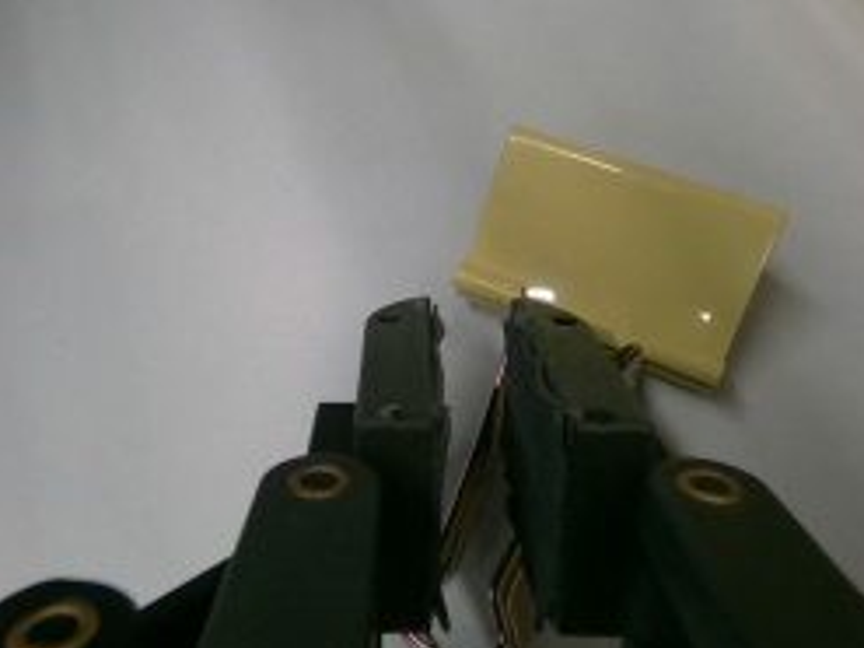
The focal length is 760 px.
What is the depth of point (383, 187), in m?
0.141
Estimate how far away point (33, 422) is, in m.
0.129
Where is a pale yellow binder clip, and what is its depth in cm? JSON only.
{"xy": [610, 239], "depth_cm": 9.4}
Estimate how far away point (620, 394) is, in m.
0.075
